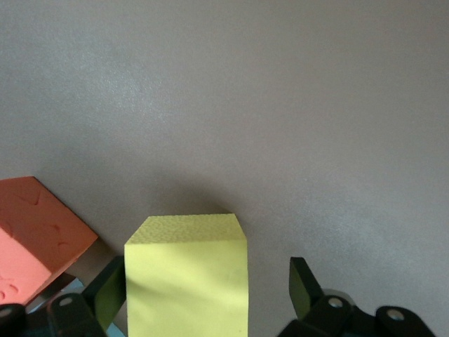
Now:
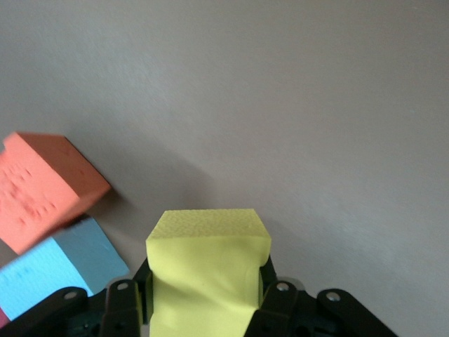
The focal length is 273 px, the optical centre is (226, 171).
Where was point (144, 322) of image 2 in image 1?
on the gripper
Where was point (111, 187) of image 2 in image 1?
[99, 239]
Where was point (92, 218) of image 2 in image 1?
[76, 279]
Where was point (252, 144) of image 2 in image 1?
[276, 173]
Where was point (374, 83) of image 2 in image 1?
[422, 88]
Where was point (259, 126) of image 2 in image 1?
[283, 149]
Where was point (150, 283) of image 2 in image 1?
on the gripper
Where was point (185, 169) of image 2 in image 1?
[193, 209]
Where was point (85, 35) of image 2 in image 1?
[53, 44]
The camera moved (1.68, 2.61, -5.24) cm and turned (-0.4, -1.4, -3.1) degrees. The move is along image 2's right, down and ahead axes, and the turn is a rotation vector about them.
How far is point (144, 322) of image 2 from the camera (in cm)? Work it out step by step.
Match in image 1: it moves with the camera, so can't triangulate
Depth ≈ 12.1 cm
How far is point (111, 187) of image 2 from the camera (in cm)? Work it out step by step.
Match in image 1: (99, 239)
Lens distortion: small
Without the rotation = (99, 239) rotated by (0.4, 1.4, 3.1) degrees = (104, 230)
Disparity in y = 230 - 187 = 43 px
Pixels from centre = 230 - 171 = 59 px
Depth = (focal length × move down - pixels from centre × move ahead) / disparity = (273 × 2.61 - 59 × (-5.24)) / 43 = (712.53 - (-309.16)) / 43 = 1021.69 / 43 = 23.8 cm
